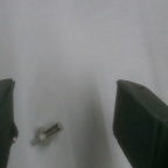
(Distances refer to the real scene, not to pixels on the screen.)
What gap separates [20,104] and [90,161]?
4.3 centimetres

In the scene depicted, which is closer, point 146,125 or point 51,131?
point 146,125

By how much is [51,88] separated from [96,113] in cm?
2.5

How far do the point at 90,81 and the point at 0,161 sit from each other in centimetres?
7.1

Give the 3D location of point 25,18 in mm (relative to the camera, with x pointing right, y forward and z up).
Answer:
(-32, 133, 36)

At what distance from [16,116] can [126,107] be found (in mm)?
57

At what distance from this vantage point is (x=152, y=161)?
3.00 inches

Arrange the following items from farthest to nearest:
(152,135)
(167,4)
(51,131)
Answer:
(167,4), (51,131), (152,135)

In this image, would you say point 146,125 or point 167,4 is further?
point 167,4

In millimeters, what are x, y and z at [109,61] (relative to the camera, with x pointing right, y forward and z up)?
(12, 133, 12)

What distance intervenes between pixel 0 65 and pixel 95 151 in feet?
0.208

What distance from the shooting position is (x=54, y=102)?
12.6 cm

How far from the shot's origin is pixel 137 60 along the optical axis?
0.444 ft

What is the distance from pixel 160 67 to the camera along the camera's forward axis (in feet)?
0.446

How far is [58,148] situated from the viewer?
122mm

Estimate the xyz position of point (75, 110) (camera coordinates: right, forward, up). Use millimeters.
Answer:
(-5, 126, -13)

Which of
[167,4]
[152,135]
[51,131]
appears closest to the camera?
[152,135]

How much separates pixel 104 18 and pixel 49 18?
0.096ft

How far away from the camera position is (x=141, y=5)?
14.2 centimetres

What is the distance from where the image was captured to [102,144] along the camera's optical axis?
12.5cm

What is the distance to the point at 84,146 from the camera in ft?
0.405

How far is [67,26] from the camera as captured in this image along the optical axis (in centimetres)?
13.5
